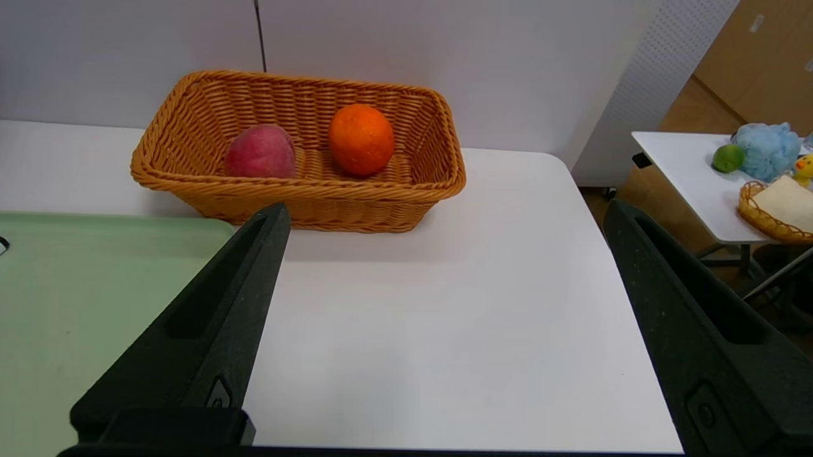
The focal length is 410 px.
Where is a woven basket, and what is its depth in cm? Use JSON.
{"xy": [221, 102], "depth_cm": 47.2}
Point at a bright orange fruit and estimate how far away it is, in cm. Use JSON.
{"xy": [359, 132], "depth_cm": 43.2}
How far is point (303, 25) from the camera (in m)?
0.438
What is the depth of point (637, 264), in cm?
11.0
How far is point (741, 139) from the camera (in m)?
1.068
